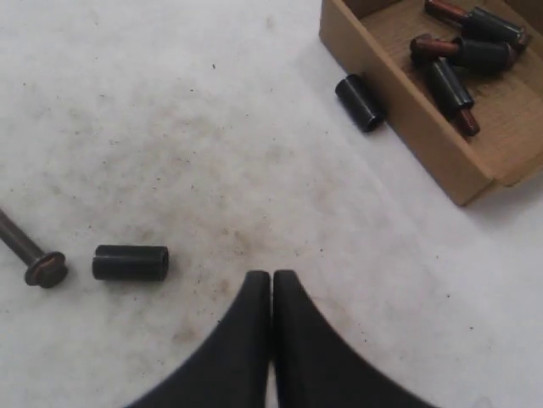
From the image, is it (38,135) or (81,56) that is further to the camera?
(81,56)

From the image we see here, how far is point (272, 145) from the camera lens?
0.253m

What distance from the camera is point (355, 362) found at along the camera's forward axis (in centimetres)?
7.3

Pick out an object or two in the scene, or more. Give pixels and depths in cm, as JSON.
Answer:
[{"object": "spare sleeve", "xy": [359, 102], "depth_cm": 25.2}, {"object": "loose sleeve", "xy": [131, 263], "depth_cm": 20.5}]

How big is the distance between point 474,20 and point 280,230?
0.645ft

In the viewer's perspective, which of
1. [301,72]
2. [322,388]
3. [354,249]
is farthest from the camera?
[301,72]

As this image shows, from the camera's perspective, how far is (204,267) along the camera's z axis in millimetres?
221

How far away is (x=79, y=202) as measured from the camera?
0.763 ft

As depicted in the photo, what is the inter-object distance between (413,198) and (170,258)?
0.465 ft

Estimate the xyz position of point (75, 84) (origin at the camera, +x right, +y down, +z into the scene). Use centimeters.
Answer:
(-12.4, -6.4, 26.6)

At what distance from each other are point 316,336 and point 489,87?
0.836ft

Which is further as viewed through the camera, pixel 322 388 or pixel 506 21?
pixel 506 21

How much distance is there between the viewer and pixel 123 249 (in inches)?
8.27

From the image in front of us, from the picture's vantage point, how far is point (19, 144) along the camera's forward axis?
0.808ft

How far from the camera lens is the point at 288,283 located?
0.105 metres

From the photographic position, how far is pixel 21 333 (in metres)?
0.203

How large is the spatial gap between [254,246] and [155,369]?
0.076 m

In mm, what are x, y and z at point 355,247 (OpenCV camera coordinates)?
(46, 35, 229)
